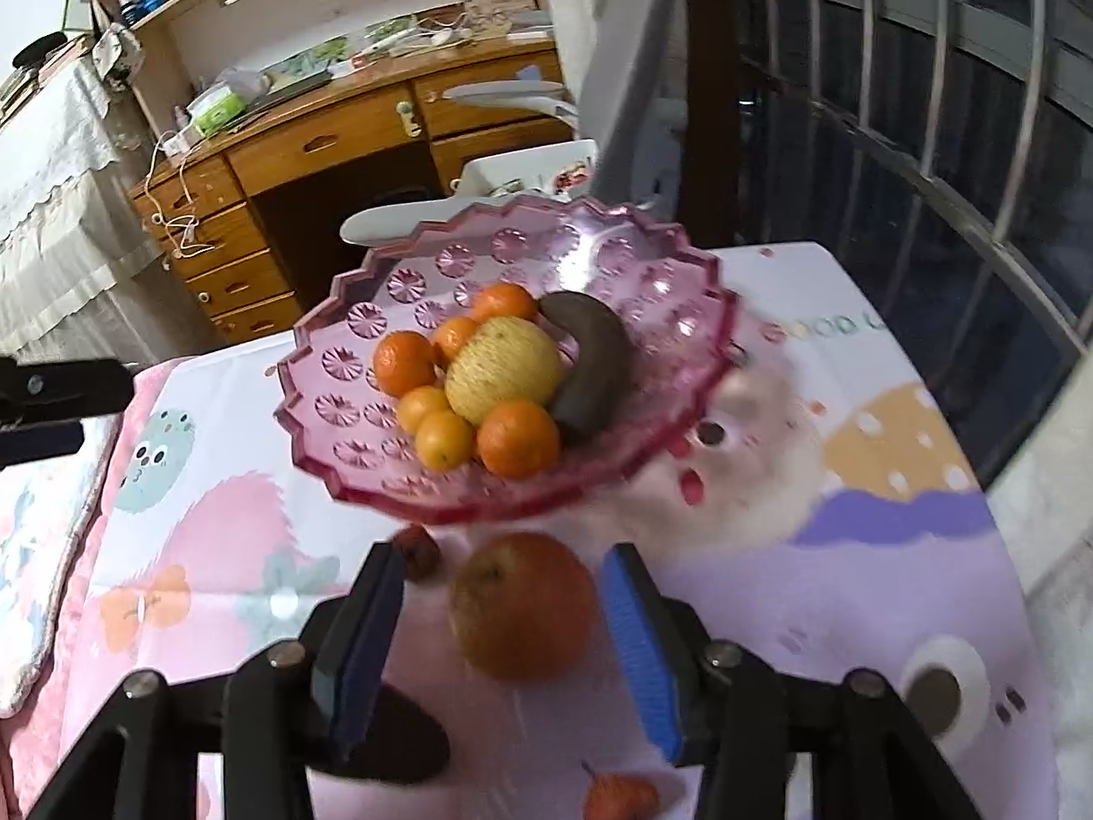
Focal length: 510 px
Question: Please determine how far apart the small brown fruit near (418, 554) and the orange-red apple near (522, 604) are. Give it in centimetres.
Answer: 8.1

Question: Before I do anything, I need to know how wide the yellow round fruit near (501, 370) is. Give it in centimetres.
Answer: 5.2

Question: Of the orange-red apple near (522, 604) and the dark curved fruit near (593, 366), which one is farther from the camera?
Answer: dark curved fruit

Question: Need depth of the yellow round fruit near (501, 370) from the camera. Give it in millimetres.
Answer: 263

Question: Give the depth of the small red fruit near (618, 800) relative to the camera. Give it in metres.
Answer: 0.156

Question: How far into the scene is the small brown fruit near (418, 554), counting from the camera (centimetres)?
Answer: 25.3

